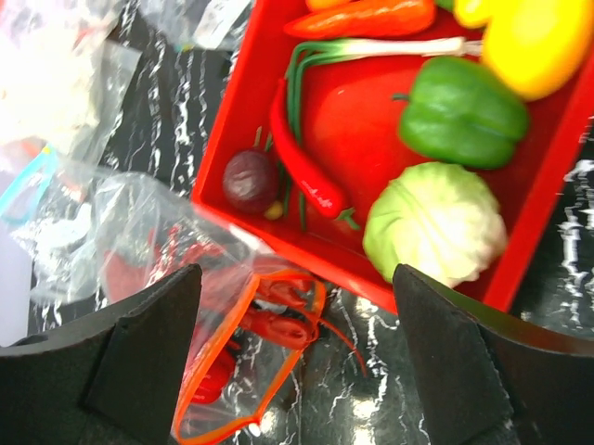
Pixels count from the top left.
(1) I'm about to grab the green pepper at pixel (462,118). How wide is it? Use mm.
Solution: Approx. 89 mm
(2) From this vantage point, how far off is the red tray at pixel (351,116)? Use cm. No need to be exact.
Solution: Approx. 37 cm
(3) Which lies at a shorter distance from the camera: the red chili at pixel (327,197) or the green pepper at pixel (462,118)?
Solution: The green pepper
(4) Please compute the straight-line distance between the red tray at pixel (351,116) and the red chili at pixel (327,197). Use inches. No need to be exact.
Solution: Approx. 4 in
